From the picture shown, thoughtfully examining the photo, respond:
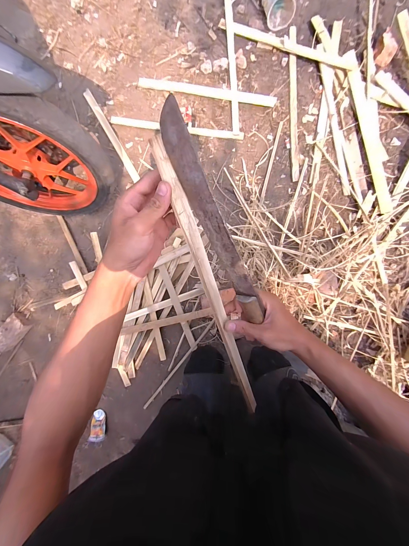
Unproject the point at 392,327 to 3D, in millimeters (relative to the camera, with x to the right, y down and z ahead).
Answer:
(605, 176, 715)

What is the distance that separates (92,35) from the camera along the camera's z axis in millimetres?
891

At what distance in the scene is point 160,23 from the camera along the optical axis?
86.0 centimetres

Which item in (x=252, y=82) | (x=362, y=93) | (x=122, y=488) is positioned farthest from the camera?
(x=252, y=82)

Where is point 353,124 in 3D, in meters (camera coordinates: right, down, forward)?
(0.500, -0.499, 0.748)

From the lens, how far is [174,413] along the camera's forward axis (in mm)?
353

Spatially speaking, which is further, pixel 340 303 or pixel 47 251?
pixel 47 251

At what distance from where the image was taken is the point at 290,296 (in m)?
0.749

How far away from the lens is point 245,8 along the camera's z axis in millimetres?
810

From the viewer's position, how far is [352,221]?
747 mm

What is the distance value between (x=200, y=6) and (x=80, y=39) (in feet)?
1.621

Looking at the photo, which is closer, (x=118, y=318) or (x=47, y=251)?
(x=118, y=318)

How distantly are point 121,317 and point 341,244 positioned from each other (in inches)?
29.20

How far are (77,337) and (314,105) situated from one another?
994mm

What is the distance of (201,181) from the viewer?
24.6 centimetres

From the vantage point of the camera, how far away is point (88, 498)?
0.266 meters

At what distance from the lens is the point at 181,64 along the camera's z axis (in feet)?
2.755

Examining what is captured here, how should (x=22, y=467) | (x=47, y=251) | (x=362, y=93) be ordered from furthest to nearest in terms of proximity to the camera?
(x=47, y=251) > (x=362, y=93) > (x=22, y=467)

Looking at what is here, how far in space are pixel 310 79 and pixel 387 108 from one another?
0.905 ft

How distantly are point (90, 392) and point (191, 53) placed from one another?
44.43 inches

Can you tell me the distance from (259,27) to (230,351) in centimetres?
111.3

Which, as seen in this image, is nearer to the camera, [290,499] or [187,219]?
[187,219]

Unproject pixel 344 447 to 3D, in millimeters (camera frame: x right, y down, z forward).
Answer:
(258, 321, 409)
